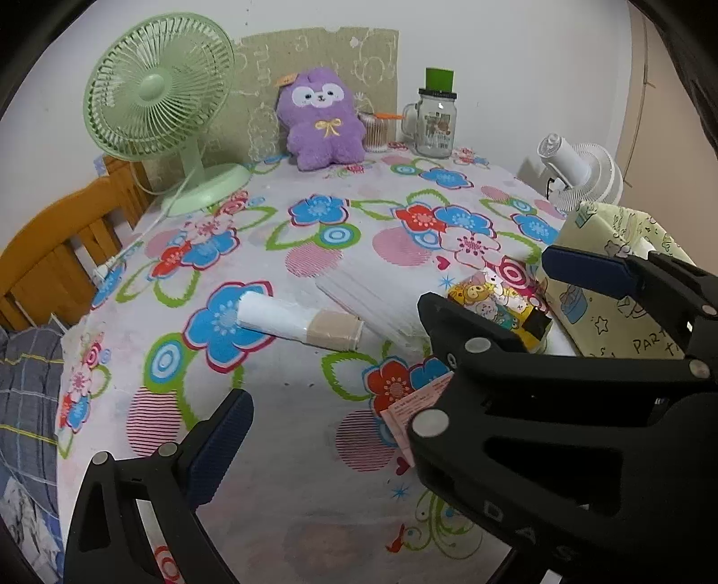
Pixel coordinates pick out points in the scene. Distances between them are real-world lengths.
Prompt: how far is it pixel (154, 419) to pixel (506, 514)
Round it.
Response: 21 centimetres

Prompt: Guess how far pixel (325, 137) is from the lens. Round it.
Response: 38 centimetres

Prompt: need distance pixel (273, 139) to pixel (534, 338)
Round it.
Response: 57 centimetres

